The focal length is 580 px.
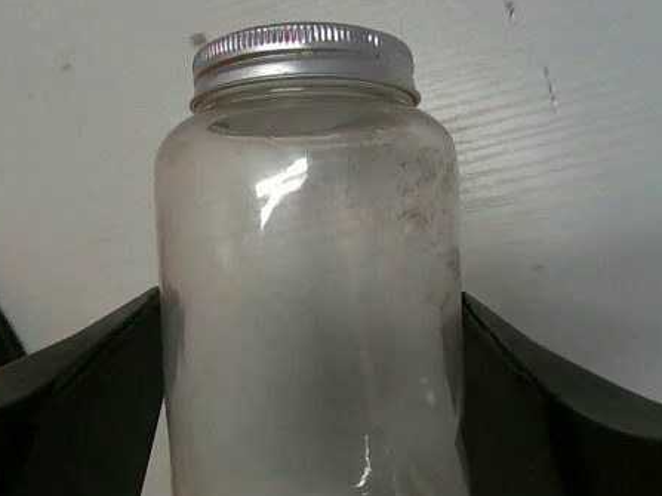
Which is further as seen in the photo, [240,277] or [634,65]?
[634,65]

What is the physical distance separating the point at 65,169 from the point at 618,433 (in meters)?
0.219

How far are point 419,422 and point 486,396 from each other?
0.046 feet

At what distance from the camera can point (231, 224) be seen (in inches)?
4.27

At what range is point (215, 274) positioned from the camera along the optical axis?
110mm

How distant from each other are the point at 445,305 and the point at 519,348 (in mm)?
22

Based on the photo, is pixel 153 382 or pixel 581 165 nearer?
pixel 153 382

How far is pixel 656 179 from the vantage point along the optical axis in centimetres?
18.9

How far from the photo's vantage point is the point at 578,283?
7.65 inches

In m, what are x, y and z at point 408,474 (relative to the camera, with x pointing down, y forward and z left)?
(0.044, 0.112, -0.015)

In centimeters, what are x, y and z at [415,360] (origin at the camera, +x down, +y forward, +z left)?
(2.2, 11.4, -1.7)

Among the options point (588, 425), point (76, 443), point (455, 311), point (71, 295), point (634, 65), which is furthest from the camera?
point (71, 295)

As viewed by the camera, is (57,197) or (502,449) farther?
(57,197)

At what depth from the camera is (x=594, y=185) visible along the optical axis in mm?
192

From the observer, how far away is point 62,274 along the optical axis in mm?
228

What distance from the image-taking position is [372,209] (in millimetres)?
110

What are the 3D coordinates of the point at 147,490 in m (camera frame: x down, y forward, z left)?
(0.094, 0.226, 0.071)

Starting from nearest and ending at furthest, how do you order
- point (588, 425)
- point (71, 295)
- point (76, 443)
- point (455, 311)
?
point (588, 425)
point (76, 443)
point (455, 311)
point (71, 295)

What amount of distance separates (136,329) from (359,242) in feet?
0.164

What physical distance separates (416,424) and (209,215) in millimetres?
57

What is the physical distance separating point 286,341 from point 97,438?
3.7cm

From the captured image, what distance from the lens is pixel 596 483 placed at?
2.63 inches

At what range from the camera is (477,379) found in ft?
0.392
